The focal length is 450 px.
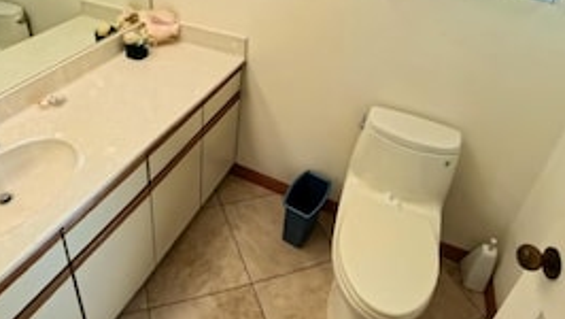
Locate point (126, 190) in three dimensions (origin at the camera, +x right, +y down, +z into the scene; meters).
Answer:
(-0.52, 0.09, 1.41)

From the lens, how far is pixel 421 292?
5.23 ft

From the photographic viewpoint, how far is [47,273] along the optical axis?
3.81ft

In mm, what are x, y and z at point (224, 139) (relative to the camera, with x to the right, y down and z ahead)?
(-311, -110, 2135)

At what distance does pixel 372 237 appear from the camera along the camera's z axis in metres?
1.75

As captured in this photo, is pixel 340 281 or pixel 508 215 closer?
pixel 340 281

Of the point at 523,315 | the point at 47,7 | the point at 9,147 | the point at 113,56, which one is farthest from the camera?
the point at 113,56

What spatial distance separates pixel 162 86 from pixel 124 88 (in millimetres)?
155

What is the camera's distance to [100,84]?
1.69 meters

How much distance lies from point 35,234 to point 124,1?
1238mm

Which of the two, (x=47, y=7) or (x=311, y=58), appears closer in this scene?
(x=47, y=7)

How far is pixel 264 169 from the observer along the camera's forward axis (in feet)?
7.77

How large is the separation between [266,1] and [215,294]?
1.22 metres

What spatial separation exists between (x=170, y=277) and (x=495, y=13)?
156 cm

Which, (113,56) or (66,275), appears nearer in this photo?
(66,275)

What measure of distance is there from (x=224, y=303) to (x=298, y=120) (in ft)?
2.74

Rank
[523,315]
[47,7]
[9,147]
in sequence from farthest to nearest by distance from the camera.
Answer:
[47,7]
[9,147]
[523,315]

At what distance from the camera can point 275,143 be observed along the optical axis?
2243 mm

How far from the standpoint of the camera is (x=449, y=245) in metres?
2.24

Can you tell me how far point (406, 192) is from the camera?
6.23 ft

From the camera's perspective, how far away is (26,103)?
149 cm

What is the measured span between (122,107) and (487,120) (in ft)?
4.45

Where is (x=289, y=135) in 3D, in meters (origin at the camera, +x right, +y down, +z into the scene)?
(0.00, -0.14, 2.18)
